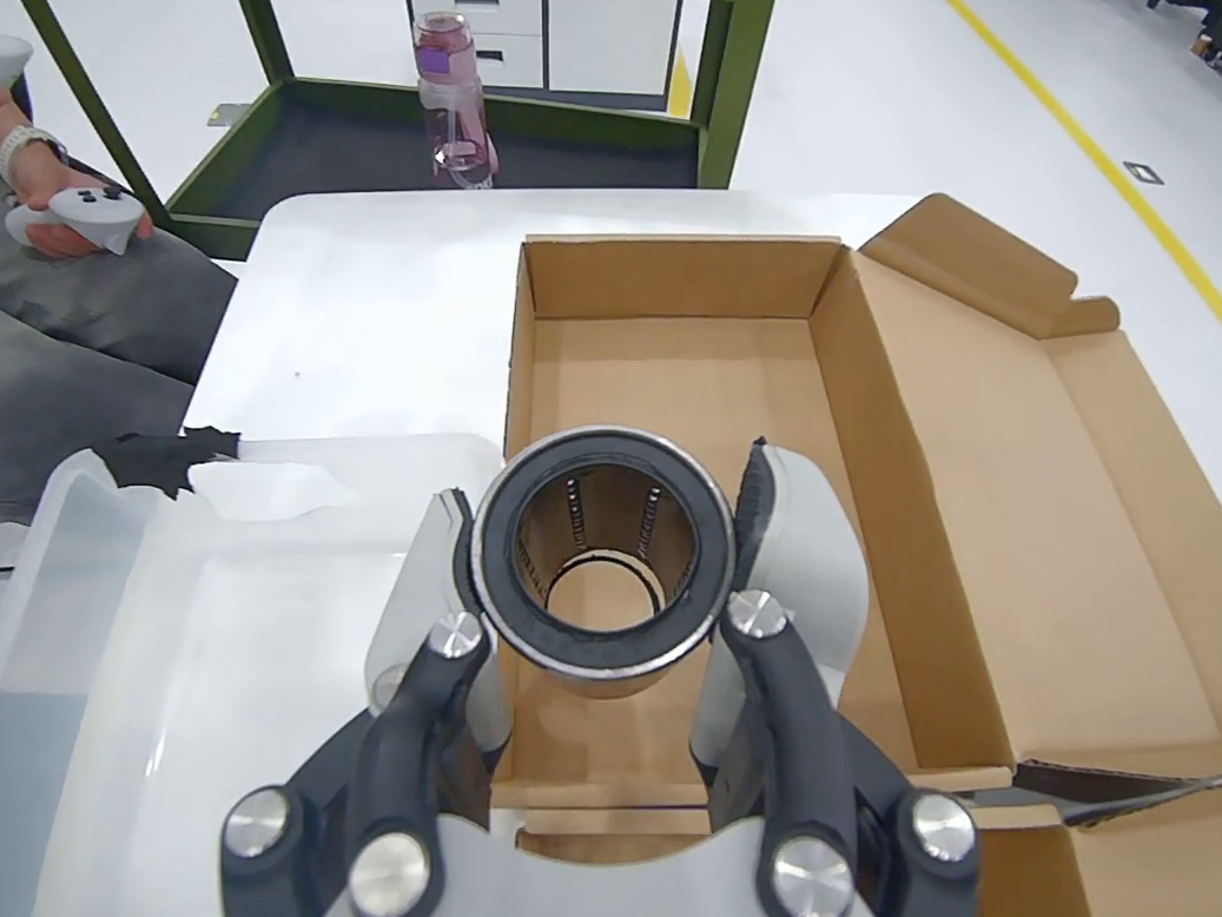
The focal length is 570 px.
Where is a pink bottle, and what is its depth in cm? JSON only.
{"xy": [449, 87], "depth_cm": 63.2}
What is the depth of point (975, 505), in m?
0.283
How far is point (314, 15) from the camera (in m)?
1.976
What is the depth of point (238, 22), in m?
1.945
